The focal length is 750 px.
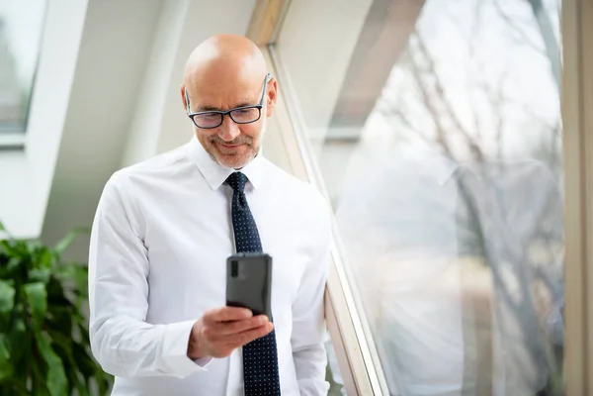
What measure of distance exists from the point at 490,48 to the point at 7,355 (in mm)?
1907

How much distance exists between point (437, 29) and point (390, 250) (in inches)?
25.5

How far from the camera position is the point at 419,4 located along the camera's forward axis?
6.68ft

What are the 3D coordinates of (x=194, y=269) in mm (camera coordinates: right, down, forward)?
(-252, 177, 1846)

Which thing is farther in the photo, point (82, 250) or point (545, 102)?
point (82, 250)

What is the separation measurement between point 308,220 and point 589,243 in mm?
848

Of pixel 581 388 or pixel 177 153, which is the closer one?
pixel 581 388

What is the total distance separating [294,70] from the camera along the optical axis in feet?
8.97

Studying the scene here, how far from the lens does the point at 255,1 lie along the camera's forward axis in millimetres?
2656

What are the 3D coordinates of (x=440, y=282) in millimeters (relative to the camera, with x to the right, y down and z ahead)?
(375, 220, 1952)

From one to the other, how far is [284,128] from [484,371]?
1.23 meters

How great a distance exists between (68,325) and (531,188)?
2027mm

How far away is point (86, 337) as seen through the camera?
300cm

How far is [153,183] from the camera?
1918mm

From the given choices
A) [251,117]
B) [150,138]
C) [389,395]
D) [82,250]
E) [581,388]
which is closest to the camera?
[581,388]

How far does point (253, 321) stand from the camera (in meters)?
1.46

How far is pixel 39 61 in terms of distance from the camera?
10.4ft

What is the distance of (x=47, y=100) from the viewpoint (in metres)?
3.12

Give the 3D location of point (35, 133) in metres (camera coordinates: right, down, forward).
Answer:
(-1.18, -0.29, 3.37)

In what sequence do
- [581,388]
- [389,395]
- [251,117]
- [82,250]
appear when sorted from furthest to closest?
[82,250], [389,395], [251,117], [581,388]

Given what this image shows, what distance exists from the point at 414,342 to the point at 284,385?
1.33 feet

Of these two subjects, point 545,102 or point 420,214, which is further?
point 420,214

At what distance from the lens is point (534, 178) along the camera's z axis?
1577 millimetres
